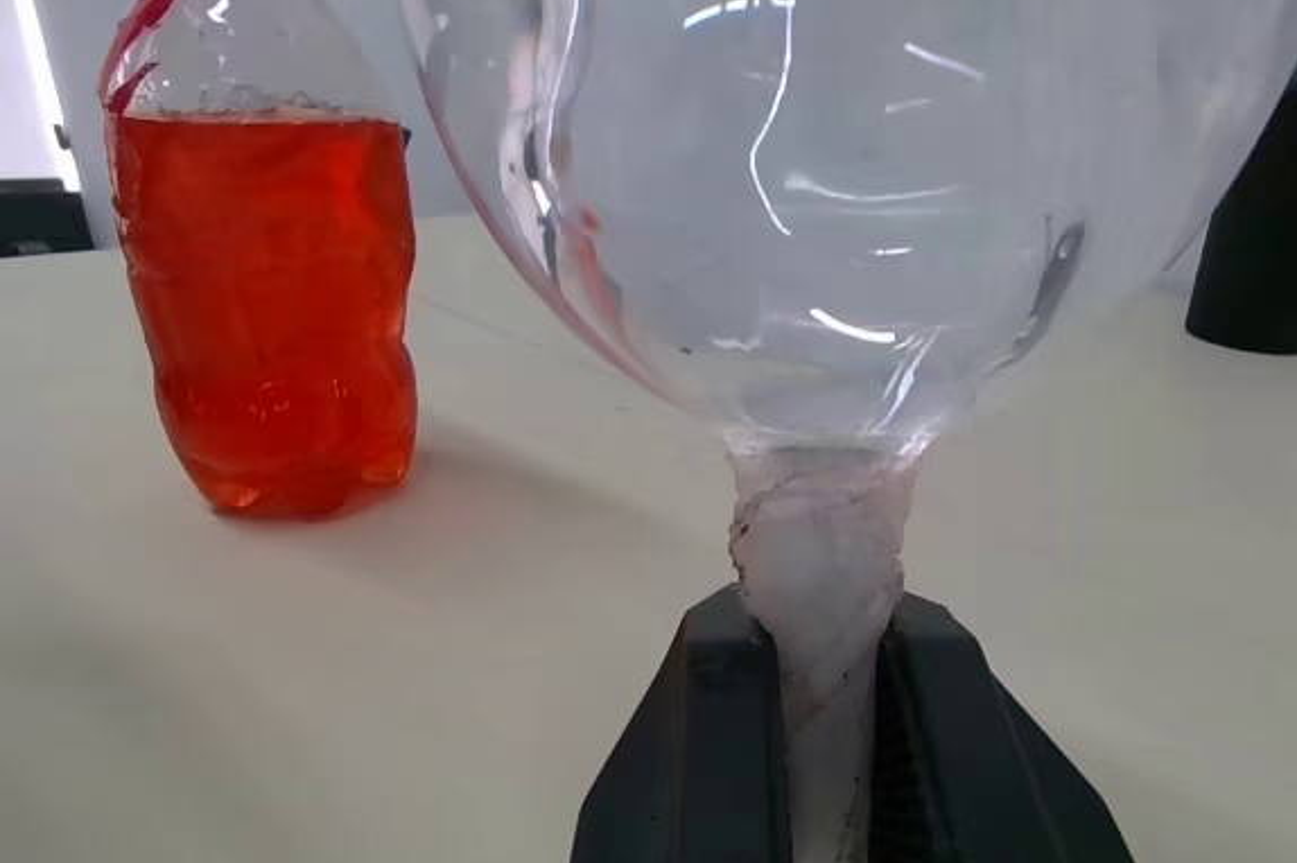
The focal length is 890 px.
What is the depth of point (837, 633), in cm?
7.8
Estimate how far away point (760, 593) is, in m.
0.079
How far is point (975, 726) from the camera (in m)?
0.069
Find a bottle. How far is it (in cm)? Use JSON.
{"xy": [254, 134], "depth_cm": 21.3}
